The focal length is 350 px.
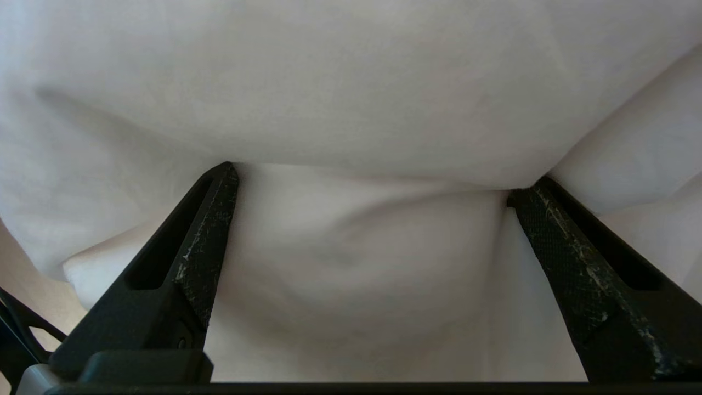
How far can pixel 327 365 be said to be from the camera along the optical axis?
0.129 m
